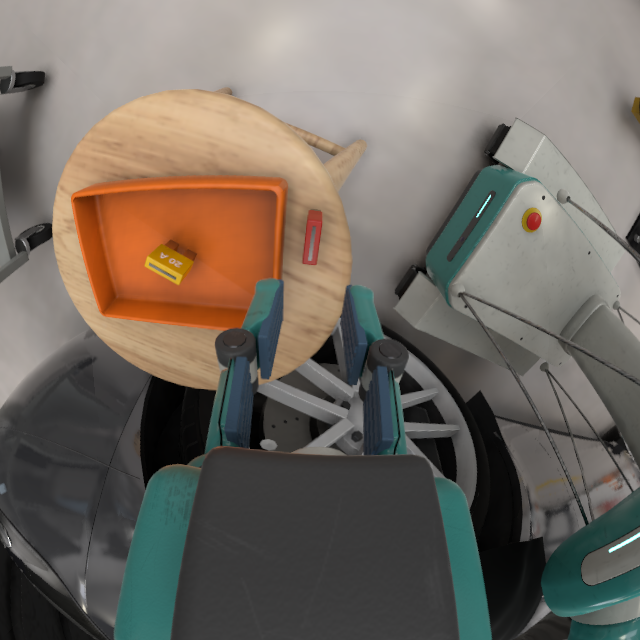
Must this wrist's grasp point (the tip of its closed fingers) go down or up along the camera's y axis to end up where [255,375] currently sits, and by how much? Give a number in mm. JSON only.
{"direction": "down", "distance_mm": 22}

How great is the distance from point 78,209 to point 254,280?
0.497ft

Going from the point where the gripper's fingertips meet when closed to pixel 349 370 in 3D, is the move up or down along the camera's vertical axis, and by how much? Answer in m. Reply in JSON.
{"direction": "down", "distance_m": 0.021}

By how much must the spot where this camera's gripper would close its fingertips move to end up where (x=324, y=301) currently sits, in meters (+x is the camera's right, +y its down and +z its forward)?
(0.007, -0.014, 0.095)

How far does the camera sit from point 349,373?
0.393 feet

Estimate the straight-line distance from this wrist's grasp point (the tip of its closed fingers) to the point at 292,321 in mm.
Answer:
110

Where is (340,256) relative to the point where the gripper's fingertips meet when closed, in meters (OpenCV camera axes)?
(0.018, -0.046, 0.071)

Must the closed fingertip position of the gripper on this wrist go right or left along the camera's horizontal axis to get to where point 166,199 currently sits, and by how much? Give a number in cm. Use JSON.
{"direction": "left", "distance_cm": 10.5}

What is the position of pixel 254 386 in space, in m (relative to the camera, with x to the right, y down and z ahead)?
(-0.026, 0.026, 0.111)

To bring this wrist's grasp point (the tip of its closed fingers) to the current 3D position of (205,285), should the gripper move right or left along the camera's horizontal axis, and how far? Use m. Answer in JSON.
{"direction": "left", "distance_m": 0.087}

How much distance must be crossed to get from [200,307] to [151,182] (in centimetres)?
10.9

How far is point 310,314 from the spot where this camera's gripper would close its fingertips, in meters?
0.104

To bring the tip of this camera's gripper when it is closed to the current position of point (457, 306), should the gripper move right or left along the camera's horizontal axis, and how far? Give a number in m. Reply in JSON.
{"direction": "right", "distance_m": 0.264}

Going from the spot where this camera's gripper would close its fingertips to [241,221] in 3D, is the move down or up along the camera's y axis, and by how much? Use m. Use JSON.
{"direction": "up", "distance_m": 0.067}

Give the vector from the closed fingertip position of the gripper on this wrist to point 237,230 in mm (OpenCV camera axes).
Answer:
(-54, -62, 55)

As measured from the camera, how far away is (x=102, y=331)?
253 mm

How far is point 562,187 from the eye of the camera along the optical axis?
1.332ft

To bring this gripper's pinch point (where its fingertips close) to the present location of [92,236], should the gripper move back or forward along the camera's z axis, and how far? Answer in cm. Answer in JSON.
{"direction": "forward", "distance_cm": 3.8}

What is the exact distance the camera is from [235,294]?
0.223 meters

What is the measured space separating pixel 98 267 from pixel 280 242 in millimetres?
160
